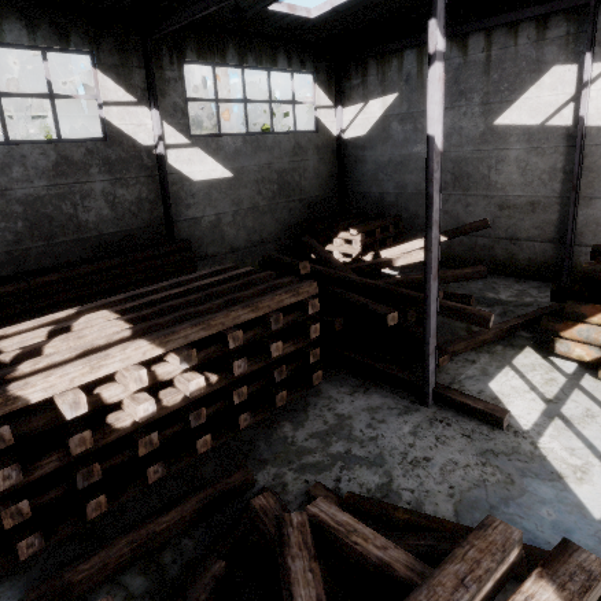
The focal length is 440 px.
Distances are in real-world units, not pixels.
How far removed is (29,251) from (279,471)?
772cm

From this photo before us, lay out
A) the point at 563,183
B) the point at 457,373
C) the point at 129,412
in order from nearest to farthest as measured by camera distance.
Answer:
the point at 129,412
the point at 457,373
the point at 563,183

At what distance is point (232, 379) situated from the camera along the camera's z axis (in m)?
6.83

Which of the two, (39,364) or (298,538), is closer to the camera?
(298,538)

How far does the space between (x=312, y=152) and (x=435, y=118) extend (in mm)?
10237

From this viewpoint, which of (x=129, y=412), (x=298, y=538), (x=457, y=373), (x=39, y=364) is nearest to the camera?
(x=298, y=538)

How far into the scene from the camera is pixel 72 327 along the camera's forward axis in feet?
20.7

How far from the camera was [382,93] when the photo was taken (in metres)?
15.0

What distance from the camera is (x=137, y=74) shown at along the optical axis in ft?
34.8

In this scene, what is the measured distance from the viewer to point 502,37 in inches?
476

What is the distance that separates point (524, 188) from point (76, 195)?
40.3 feet

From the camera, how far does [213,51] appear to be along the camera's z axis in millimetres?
12033

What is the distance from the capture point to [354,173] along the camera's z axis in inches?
659

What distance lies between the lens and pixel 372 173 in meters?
16.2

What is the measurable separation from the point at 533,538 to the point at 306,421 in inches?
130

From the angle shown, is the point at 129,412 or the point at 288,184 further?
the point at 288,184

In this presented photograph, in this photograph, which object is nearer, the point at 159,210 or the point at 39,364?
the point at 39,364

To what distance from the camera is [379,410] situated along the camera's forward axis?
24.9ft

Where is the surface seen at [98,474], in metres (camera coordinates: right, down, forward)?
(-2.41, 2.03, 5.23)

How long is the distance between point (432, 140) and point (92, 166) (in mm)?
8228

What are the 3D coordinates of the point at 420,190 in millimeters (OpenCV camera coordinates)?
(4063, -3854, 15124)

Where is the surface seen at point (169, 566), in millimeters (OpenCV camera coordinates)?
(-1455, 2870, 4972)

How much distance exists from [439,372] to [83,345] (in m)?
6.31
